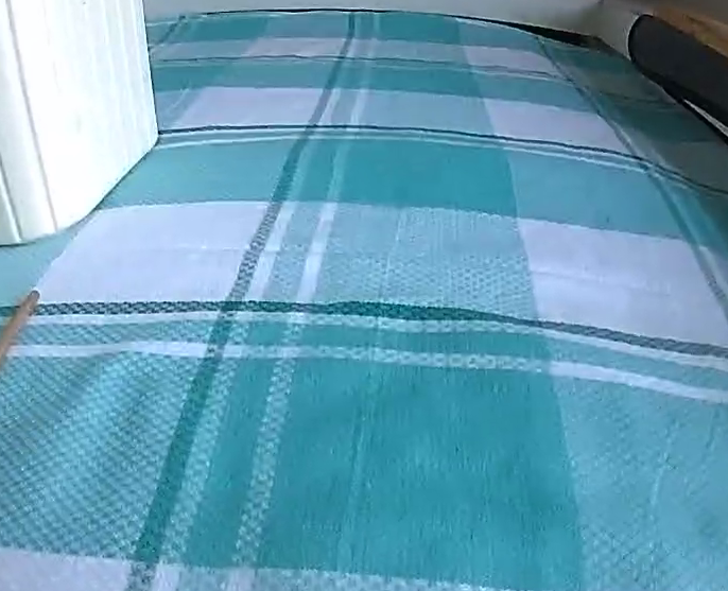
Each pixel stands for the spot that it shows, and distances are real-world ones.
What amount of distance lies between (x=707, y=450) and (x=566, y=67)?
0.442 metres

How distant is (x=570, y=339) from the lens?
19.9cm

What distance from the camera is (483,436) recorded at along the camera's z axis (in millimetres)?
163

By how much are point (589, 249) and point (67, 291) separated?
0.644 feet

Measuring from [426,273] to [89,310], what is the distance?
11.5cm

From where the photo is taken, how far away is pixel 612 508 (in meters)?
0.145

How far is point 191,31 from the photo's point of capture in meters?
0.591

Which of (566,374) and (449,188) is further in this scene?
(449,188)

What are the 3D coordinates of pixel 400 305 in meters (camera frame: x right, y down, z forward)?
(0.012, 0.003, 0.210)

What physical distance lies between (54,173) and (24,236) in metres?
0.029

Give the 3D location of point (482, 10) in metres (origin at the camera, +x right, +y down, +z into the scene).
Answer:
(0.123, -0.311, 0.641)

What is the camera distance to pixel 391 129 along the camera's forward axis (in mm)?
349

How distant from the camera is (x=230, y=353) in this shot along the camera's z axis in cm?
18.8

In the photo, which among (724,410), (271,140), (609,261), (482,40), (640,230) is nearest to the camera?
(724,410)

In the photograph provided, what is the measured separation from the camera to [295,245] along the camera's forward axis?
24.0cm

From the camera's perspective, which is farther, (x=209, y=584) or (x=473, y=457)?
(x=473, y=457)

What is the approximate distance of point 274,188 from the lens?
0.929ft

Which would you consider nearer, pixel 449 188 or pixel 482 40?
pixel 449 188

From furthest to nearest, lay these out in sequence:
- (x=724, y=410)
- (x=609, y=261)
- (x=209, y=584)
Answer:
(x=609, y=261) > (x=724, y=410) > (x=209, y=584)

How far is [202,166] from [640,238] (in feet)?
0.658

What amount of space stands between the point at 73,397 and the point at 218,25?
53.0 cm

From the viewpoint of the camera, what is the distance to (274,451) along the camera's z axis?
0.157 m

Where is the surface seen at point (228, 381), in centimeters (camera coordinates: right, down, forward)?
(-3.8, 2.3, 17.8)
